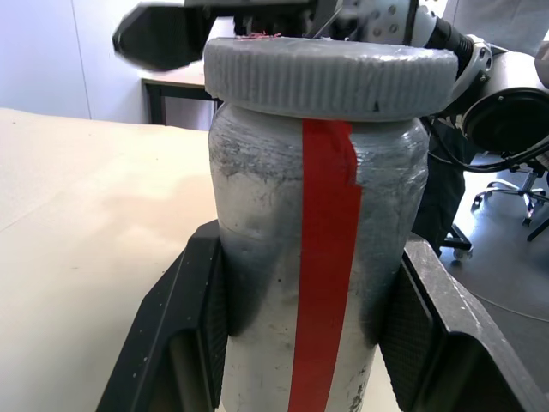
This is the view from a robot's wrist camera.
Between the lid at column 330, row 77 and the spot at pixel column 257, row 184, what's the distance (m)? Around 0.022m, point to point.
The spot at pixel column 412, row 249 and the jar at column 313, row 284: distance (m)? roughly 0.025m
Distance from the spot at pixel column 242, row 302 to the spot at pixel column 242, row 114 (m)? Looks like 0.040m.
